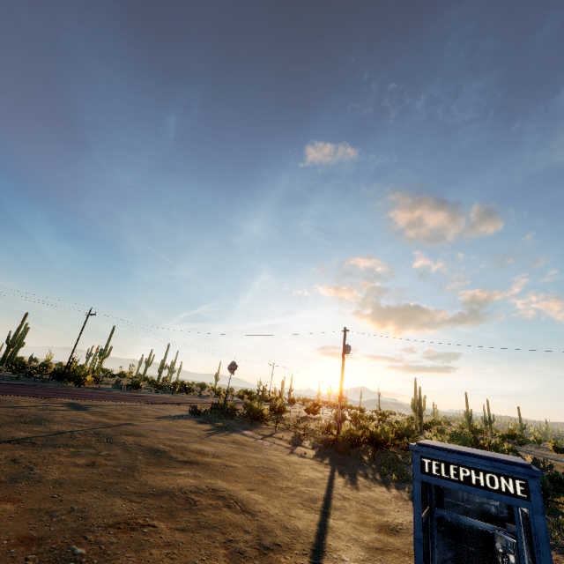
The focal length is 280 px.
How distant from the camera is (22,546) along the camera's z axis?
4703 millimetres

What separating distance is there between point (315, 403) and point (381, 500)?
71.1 metres

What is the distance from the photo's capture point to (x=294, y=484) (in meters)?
10.1

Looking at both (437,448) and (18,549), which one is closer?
(437,448)

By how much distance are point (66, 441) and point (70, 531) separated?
273 inches

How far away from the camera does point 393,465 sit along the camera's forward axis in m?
16.4

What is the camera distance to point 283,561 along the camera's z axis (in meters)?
5.40

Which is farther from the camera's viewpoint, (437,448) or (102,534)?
(102,534)

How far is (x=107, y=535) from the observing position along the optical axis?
5.36m

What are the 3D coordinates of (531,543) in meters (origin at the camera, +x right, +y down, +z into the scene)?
(2.07, 2.16, 2.33)

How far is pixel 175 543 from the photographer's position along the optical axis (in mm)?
5441

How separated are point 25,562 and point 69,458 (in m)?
5.49

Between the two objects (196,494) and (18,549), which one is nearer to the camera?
(18,549)

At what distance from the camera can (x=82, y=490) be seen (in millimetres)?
7043

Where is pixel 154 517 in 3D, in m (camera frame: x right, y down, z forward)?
(-2.83, 5.25, 6.28)

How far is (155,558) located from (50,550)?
1.71 metres

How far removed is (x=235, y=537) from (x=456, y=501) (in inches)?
195

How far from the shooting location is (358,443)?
63.4 feet

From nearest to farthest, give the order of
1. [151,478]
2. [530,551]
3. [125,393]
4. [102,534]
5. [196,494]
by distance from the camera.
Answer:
[530,551]
[102,534]
[196,494]
[151,478]
[125,393]

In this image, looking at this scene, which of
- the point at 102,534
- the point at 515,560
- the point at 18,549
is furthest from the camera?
the point at 102,534

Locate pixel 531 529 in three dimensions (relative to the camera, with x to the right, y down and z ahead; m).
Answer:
(2.01, 1.99, 2.27)

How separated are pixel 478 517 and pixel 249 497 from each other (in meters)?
6.91

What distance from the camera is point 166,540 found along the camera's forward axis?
5480 millimetres
